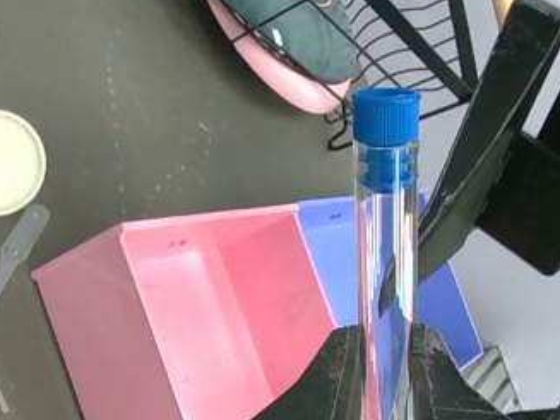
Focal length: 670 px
What is the depth value of the spot at <482, 43>? In inches, please. Reply in plain English. Somewhere near 31.4 inches.
From this vantage point, how far off is the blue-capped tube at <386, 240>? In inches, please. Reply in plain English. Roughly 5.1 inches from the viewpoint.
what is distance between the spot at <48, 235> and the blue-capped tube at <386, 240>
In inches, please. Reply in plain English. It comes to 11.6 inches.
The spot at <40, 360> or the spot at <142, 270>: which one is nearer the camera? Reply in plain English. The spot at <40, 360> is closer to the camera.
Camera-to-spot at <14, 199> range? In inches, please. Reply in plain English. Depth: 14.6 inches.
